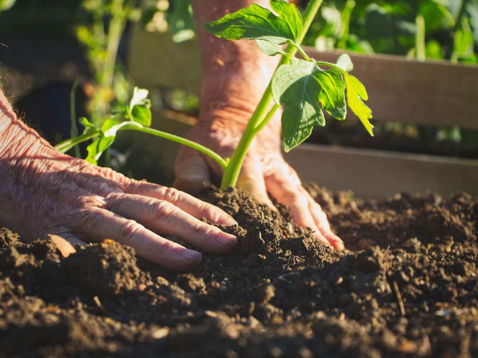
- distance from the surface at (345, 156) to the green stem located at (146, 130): 365 mm
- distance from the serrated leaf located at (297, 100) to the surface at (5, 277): 239 mm
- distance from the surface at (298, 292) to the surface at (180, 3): 523 mm
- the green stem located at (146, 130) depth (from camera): 641 mm
